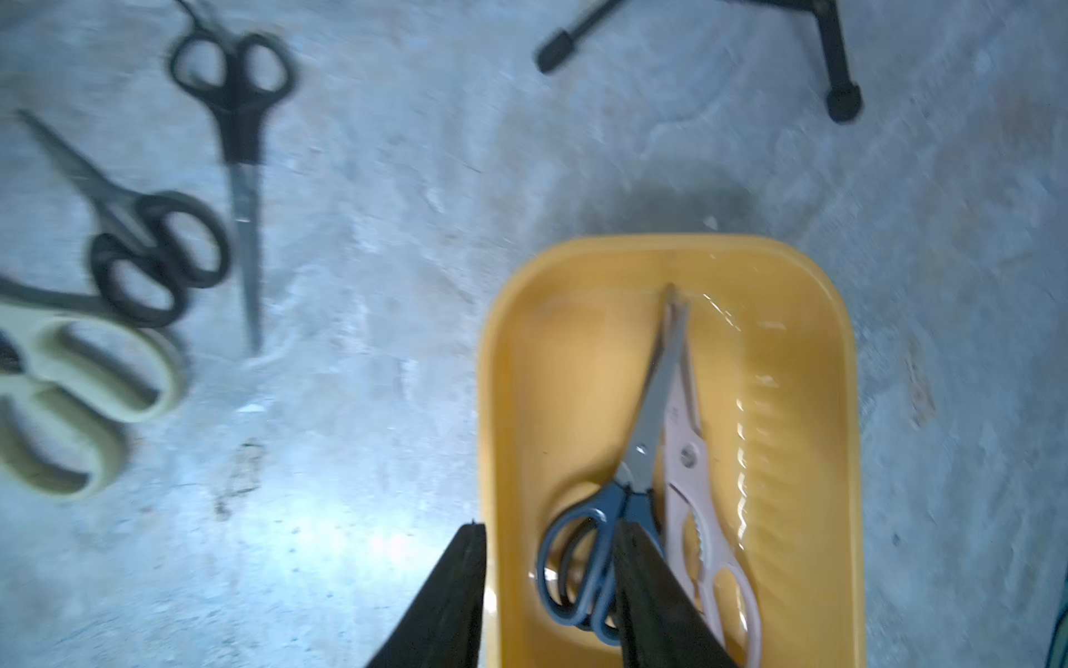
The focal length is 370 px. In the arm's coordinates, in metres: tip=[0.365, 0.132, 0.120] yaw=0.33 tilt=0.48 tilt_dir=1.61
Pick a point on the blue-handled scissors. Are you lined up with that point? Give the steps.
Blue-handled scissors: pixel (624, 497)
Where the gripper would land: (515, 426)
Gap right in the picture ~ 0.054 m
Gap up in the picture ~ -0.029 m
Picture right, in the arm's axes = (cos(yaw), sin(yaw)) = (cos(0.33), sin(0.33)) = (0.946, 0.324)
Picture up, in the arm's axes = (-sin(yaw), cos(yaw)) = (-0.324, 0.946)
Move = gap right * picture right + gap up * picture up = 0.054 * (0.946, 0.324) + (-0.029) * (-0.324, 0.946) = (0.060, -0.010) m
Goal = tip + move = (0.365, 0.132) + (0.060, -0.010) = (0.425, 0.122) m
Length of the move = sqrt(0.060**2 + (-0.010)**2) = 0.061 m
Lined up (within 0.02 m)? 0.061 >= 0.02, so no
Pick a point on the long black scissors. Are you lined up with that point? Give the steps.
Long black scissors: pixel (239, 103)
Where the gripper would land: (515, 426)
Gap right in the picture ~ -0.144 m
Gap up in the picture ~ 0.157 m
Picture right, in the arm's axes = (cos(yaw), sin(yaw)) = (cos(0.33), sin(0.33)) = (0.946, 0.324)
Picture up, in the arm's axes = (-sin(yaw), cos(yaw)) = (-0.324, 0.946)
Move = gap right * picture right + gap up * picture up = -0.144 * (0.946, 0.324) + 0.157 * (-0.324, 0.946) = (-0.187, 0.102) m
Goal = tip + move = (0.365, 0.132) + (-0.187, 0.102) = (0.178, 0.234) m
Length of the move = sqrt((-0.187)**2 + 0.102**2) = 0.213 m
Lined up (within 0.02 m)? 0.213 >= 0.02, so no
